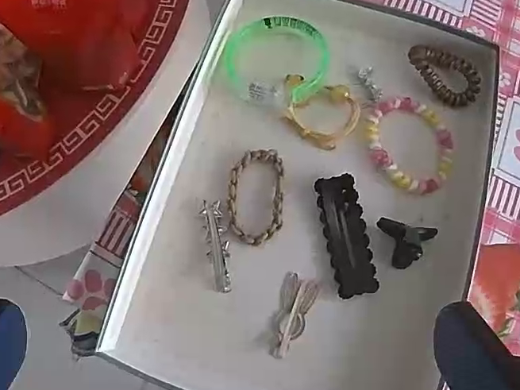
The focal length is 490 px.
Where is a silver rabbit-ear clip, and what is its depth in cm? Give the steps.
Position in the image: (215, 245)
Opposite edges: (209, 201), (226, 293)
Apparent size = √((226 - 209)² + (293 - 201)²) = 94 px
Physical size ≈ 6.2 cm
Distance = focal length · physical size / apparent size = 490 · 6.2 / 94 = 32.3 cm
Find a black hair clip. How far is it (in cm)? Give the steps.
Position in the image: (343, 223)
Opposite edges: (333, 177), (359, 294)
Apparent size = √((359 - 333)² + (294 - 177)²) = 120 px
Physical size ≈ 7.9 cm
Distance = focal length · physical size / apparent size = 490 · 7.9 / 120 = 32.3 cm
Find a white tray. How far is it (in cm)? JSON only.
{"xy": [361, 374], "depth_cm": 28.9}
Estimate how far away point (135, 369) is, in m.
0.28
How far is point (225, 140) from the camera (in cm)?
34.8
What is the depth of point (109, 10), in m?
0.47
